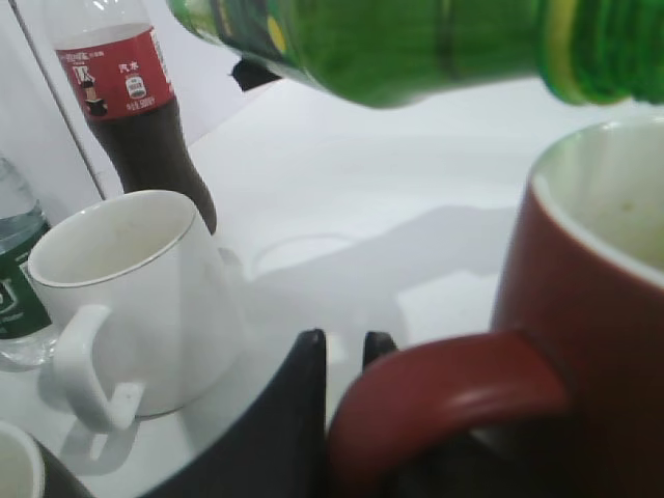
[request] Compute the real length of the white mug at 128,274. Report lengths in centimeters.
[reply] 11.3 centimeters
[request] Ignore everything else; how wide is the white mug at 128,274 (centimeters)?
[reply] 7.6 centimeters
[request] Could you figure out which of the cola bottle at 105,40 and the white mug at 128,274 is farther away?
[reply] The cola bottle
